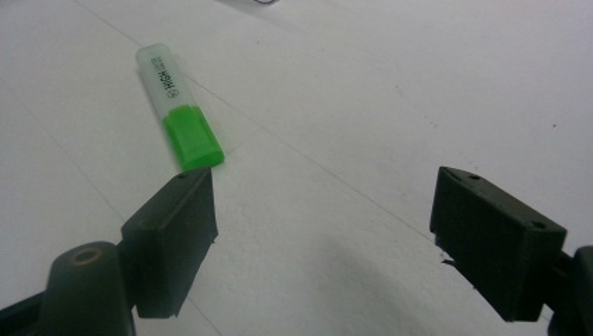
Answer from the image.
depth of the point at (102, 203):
163 mm
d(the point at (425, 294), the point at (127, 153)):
179 mm
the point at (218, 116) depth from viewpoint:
198 mm
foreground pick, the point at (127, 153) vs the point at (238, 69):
The point at (127, 153)
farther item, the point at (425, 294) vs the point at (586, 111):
The point at (586, 111)
